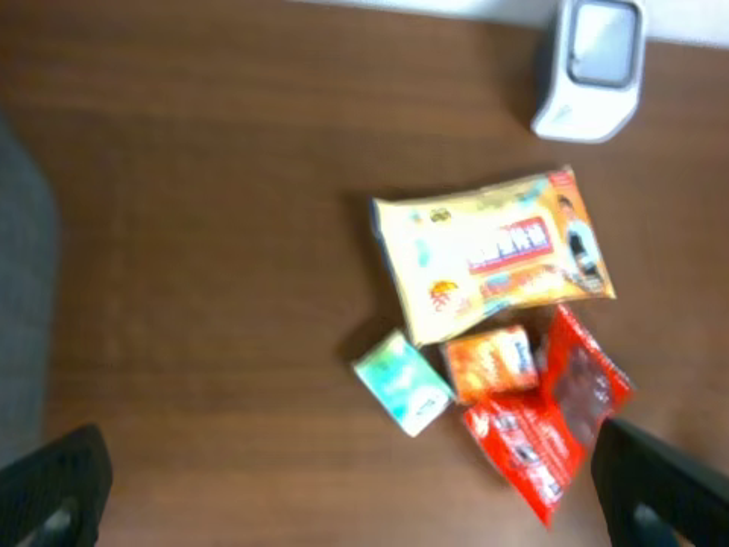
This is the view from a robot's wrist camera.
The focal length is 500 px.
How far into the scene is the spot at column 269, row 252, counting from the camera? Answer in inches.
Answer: roughly 17.9 inches
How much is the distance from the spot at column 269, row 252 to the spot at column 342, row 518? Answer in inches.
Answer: roughly 9.4 inches
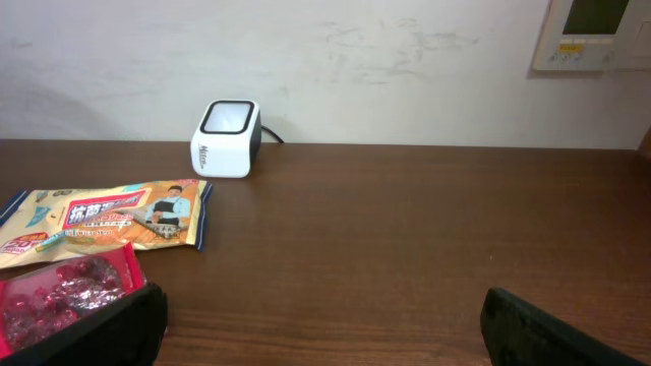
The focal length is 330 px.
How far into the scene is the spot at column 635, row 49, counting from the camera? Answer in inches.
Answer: roughly 20.8 inches
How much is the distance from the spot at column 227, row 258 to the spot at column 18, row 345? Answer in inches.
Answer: roughly 6.7 inches
